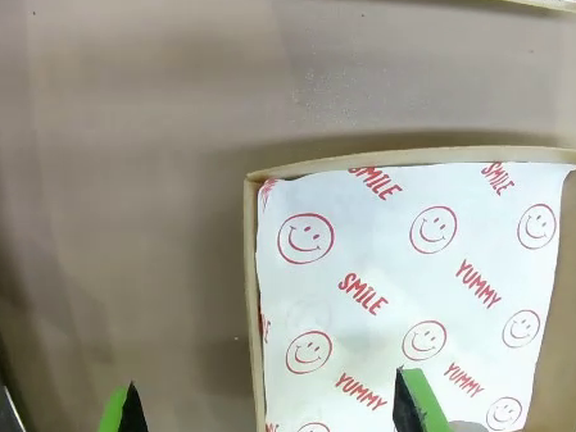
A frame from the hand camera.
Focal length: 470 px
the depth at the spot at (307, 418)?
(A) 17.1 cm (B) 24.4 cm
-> (A)
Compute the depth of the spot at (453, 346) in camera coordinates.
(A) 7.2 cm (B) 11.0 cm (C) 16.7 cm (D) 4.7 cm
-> (C)
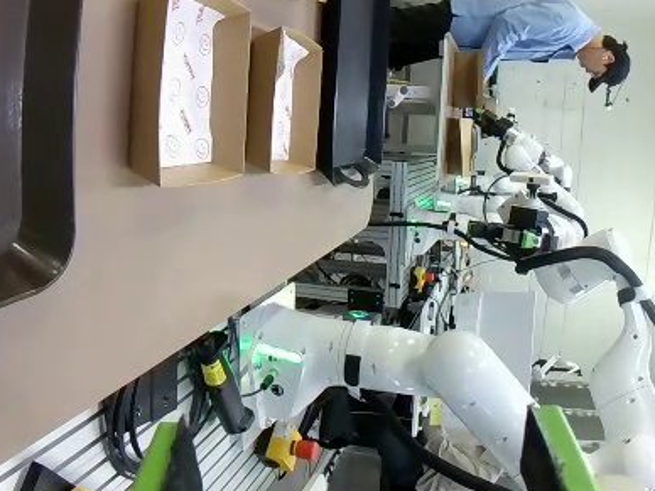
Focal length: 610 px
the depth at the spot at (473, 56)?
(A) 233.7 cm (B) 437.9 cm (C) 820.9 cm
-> (A)
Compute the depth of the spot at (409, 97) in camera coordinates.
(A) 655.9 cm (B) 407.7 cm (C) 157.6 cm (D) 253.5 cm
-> (D)
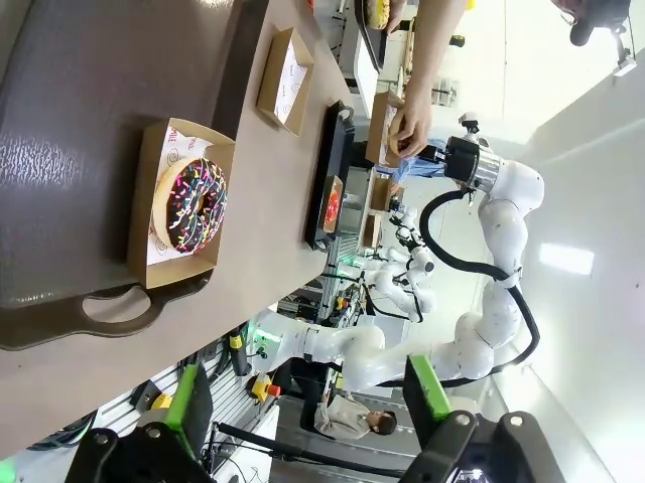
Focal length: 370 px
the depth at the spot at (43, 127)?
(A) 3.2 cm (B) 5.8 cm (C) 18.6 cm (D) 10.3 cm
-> (C)
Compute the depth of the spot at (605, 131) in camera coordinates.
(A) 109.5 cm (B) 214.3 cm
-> (B)
